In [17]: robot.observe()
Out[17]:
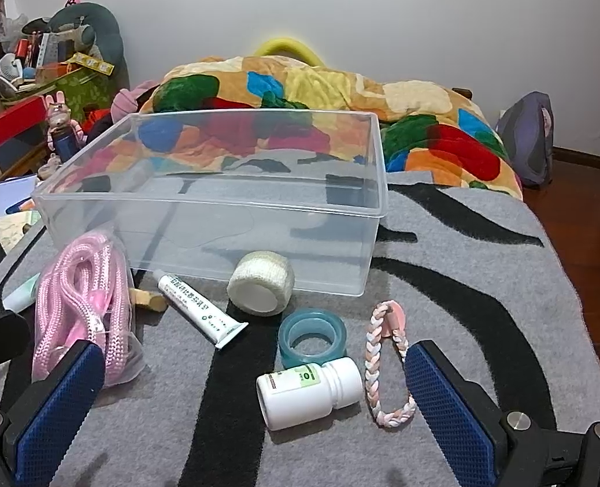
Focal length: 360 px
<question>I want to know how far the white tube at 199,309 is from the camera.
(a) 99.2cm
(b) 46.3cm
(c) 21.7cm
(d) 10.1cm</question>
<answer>c</answer>
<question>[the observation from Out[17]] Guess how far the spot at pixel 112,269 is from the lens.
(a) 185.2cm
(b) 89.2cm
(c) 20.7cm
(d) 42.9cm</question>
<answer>c</answer>
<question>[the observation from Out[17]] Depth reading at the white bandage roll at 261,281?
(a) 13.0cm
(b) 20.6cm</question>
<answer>b</answer>
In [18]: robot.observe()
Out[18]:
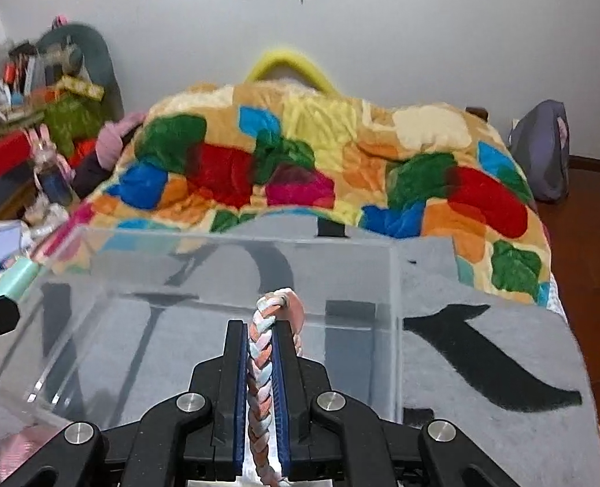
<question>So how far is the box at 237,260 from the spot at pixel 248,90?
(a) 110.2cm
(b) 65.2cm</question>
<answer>b</answer>
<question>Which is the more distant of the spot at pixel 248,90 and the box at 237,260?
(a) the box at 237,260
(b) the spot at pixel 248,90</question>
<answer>b</answer>
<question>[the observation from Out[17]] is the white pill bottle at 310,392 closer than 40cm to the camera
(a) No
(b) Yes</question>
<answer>b</answer>
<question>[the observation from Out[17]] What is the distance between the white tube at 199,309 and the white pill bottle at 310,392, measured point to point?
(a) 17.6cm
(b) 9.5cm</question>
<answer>b</answer>
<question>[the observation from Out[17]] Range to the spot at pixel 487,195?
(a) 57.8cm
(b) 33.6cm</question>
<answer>b</answer>
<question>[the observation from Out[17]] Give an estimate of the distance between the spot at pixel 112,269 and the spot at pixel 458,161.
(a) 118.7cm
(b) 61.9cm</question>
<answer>b</answer>
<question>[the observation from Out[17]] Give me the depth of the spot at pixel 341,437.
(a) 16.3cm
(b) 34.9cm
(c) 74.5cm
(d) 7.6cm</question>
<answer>a</answer>
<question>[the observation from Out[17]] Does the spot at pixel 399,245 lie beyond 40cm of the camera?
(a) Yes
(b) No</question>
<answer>b</answer>
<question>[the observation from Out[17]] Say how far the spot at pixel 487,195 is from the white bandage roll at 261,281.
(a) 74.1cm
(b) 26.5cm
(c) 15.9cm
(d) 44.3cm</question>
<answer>b</answer>
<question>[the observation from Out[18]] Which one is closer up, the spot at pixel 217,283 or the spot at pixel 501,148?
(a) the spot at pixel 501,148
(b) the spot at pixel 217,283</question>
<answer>b</answer>
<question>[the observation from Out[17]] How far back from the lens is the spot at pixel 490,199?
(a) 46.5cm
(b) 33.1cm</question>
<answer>b</answer>
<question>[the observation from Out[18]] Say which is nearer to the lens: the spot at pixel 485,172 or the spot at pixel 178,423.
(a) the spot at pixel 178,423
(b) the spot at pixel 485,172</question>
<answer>a</answer>
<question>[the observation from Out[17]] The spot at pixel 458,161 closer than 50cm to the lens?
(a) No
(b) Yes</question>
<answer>a</answer>
